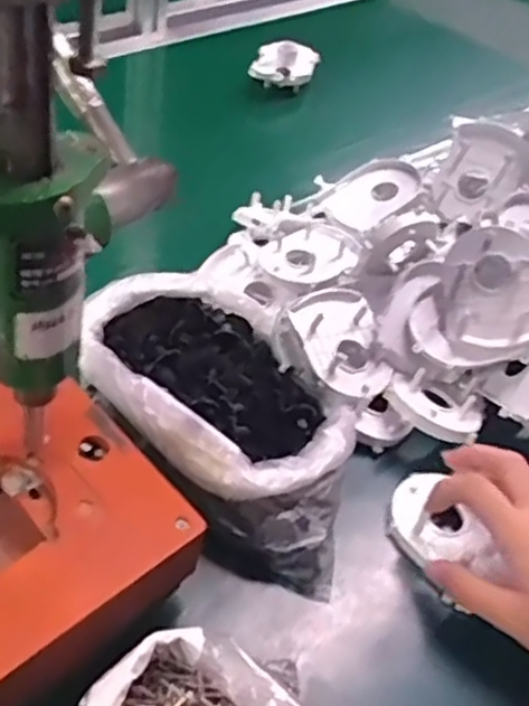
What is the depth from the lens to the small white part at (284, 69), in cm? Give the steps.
Edge pixels: (258, 50), (311, 78)
Actual size across the line of sight ≈ 7.5 cm
Size in the image = sqrt((311 - 258)^2 + (78 - 50)^2) = 60 px
Focal length ≈ 740 px
Distance = focal length * actual size / size in the image = 740 * 7.5 / 60 = 92.5 cm
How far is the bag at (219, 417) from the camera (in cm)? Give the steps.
Edge pixels: (94, 294), (327, 601)
Actual size across the line of sight ≈ 26.0 cm
Size in the image = sqrt((327 - 94)^2 + (601 - 294)^2) = 385 px
Distance = focal length * actual size / size in the image = 740 * 26.0 / 385 = 50.0 cm
